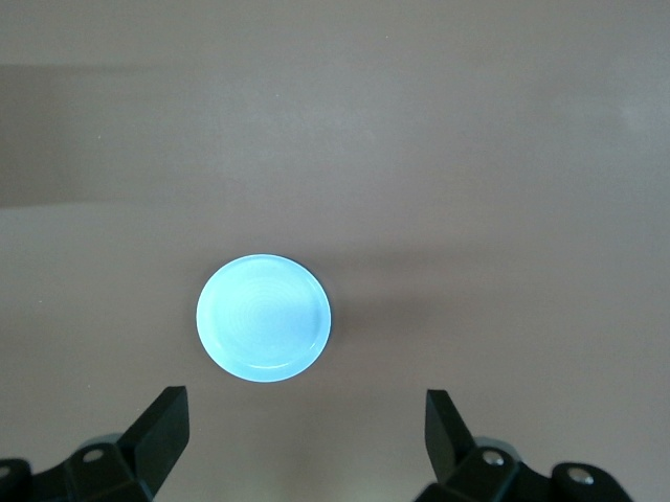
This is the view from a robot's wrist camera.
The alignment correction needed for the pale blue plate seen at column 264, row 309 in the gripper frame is 3.5 in left and 2.6 in down.
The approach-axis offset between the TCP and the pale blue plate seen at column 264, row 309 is 15.9 in.
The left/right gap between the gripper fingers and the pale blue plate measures 3.5 in left.
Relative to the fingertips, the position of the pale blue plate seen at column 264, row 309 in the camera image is higher.
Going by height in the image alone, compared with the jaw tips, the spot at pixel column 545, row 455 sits lower.
